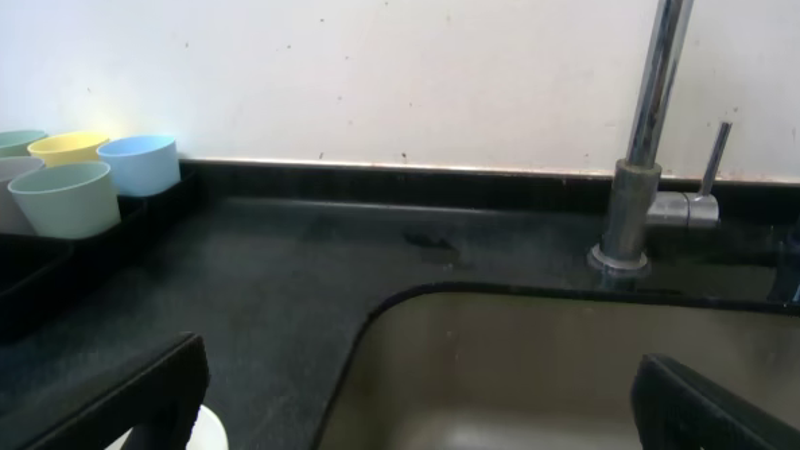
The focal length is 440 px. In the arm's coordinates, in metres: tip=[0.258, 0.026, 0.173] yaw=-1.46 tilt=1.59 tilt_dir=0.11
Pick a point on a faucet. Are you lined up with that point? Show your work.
Faucet: at (641, 206)
Spot straight below the gripper: below the picture
Gap right in the picture: about 0.179 m
Gap up in the picture: about 0.270 m
Picture right, in the arm's axes = (cos(yaw), sin(yaw)) = (cos(-1.46), sin(-1.46)) = (0.111, -0.994)
Picture up, in the arm's axes = (-sin(yaw), cos(yaw)) = (0.994, 0.111)
Move = gap right * picture right + gap up * picture up = 0.179 * (0.111, -0.994) + 0.270 * (0.994, 0.111) = (0.288, -0.148) m
Target = tip + move = (0.258, 0.026) + (0.288, -0.148) = (0.546, -0.122) m
Length of the move = sqrt(0.288^2 + (-0.148)^2) = 0.324 m
Lined up (within 0.02 m)? 0.324 >= 0.02, so no
